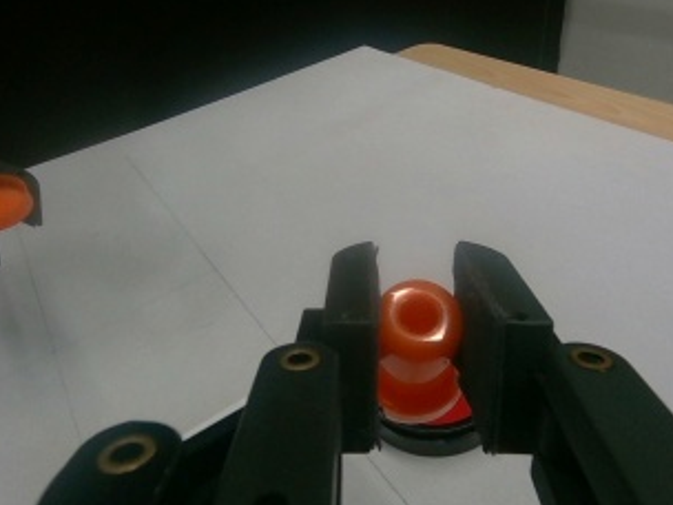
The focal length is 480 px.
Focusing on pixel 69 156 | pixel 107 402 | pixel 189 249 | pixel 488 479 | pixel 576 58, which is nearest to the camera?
pixel 488 479

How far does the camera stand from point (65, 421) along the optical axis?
22.6cm

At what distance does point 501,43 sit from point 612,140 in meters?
0.97

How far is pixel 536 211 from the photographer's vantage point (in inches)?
11.16

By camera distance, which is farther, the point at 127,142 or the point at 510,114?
the point at 127,142

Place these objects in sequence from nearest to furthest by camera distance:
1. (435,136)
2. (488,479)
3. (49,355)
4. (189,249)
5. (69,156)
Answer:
(488,479) → (49,355) → (189,249) → (435,136) → (69,156)

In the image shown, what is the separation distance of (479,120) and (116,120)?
1.424 feet

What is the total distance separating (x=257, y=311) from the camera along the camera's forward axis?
0.26 metres

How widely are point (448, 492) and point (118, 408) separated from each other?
0.496 feet

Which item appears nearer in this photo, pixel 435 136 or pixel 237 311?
pixel 237 311

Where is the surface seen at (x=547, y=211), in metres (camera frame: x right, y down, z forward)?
(0.128, -0.025, 0.282)

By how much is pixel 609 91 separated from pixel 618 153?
0.493ft

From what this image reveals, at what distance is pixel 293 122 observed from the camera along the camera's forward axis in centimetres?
43.1

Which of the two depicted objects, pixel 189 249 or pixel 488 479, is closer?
pixel 488 479

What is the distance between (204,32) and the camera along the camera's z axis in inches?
25.17

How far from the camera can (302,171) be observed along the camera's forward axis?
36.5 centimetres

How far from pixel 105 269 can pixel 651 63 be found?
5.256ft

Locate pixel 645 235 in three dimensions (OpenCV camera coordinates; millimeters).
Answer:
(171, -9, 252)

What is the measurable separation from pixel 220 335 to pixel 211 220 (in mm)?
109

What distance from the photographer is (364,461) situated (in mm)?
186

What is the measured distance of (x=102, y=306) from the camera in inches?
11.15

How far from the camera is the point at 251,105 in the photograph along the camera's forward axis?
1.553 ft

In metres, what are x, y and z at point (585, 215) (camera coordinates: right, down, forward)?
(0.147, -0.022, 0.272)
